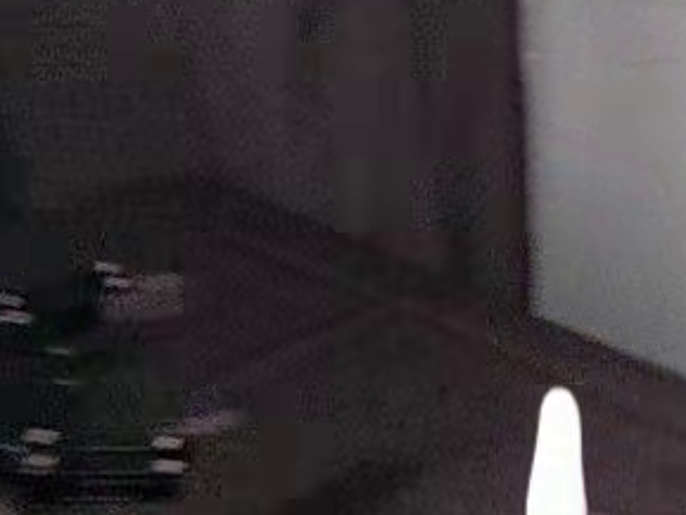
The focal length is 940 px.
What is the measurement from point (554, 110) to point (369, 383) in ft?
1.493

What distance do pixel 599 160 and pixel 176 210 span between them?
0.395 metres

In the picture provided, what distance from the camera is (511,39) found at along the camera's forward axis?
0.859 metres

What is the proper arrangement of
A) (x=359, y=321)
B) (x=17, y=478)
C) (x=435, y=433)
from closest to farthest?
1. (x=17, y=478)
2. (x=435, y=433)
3. (x=359, y=321)

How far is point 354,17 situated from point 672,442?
0.540 m

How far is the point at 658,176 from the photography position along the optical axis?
83.5 cm

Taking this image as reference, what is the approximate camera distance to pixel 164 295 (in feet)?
1.391

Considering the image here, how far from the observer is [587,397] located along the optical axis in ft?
1.664

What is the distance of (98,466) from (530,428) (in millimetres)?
233

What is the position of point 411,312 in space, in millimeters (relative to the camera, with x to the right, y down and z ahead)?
(46, 35, 615)

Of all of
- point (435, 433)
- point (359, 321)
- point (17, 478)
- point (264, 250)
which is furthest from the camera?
point (264, 250)

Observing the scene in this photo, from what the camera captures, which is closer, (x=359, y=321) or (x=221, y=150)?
(x=359, y=321)

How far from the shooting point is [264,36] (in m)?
0.859

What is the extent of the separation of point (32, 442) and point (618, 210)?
0.666 m

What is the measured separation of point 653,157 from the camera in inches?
32.72

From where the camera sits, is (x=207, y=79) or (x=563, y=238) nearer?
(x=207, y=79)

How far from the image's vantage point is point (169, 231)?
30.66 inches

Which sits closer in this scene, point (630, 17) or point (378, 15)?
point (630, 17)

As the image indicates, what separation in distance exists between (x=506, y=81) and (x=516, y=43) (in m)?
0.037

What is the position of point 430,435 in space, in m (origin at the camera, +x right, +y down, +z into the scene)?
(0.048, 0.094, 0.501)

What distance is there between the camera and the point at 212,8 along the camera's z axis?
83.4 cm

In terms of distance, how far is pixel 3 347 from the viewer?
1.250 ft

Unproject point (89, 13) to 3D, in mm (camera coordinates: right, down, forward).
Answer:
(-206, -202, 795)
